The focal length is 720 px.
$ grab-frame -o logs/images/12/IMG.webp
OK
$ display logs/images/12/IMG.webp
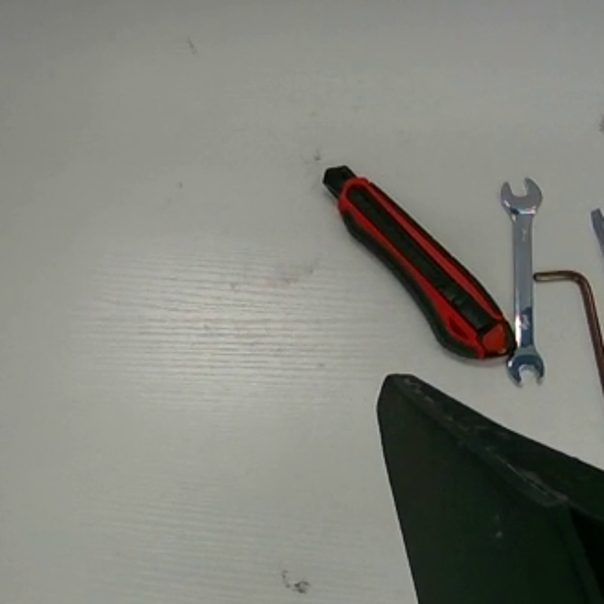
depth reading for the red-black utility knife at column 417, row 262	44.0 centimeters
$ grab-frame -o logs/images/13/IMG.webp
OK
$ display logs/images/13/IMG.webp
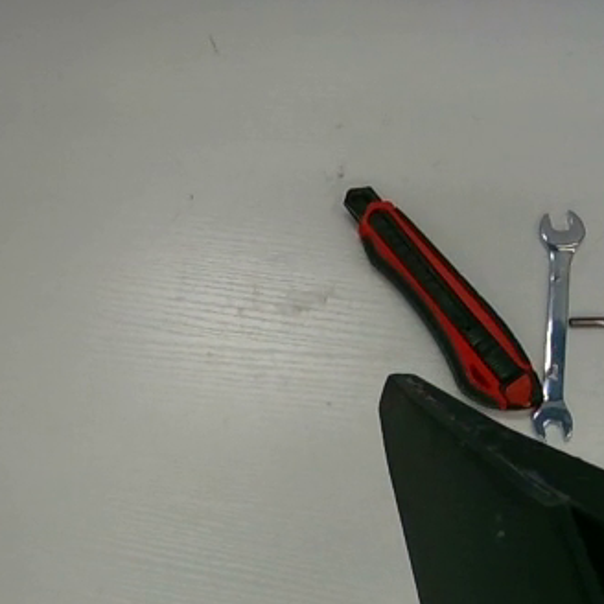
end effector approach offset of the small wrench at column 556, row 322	16.9 centimeters
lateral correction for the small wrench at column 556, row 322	Right
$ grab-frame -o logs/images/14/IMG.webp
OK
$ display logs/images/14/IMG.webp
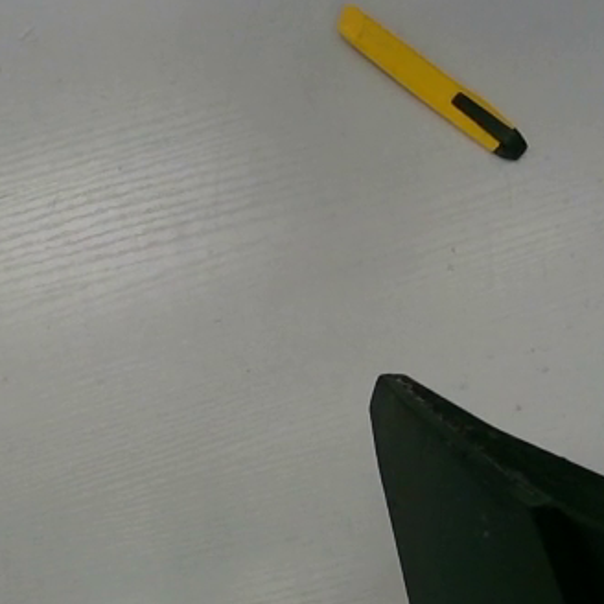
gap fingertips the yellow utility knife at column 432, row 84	23.1 centimeters
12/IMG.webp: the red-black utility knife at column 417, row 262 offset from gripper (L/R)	Right 13.9 centimeters
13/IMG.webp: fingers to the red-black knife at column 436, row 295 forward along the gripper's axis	18.0 centimeters
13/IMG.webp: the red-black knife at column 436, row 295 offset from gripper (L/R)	Right 14.0 centimeters
